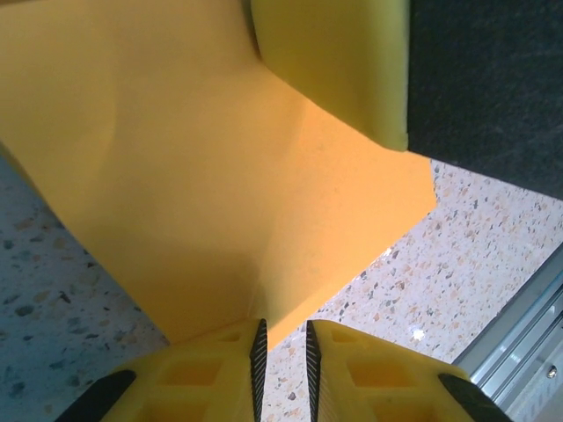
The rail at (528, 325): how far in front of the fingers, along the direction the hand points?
94 mm.
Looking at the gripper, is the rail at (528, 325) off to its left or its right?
Right.
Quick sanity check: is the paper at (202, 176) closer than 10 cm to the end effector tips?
Yep.
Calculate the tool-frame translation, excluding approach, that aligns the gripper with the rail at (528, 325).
Right: 153 mm and down: 90 mm.
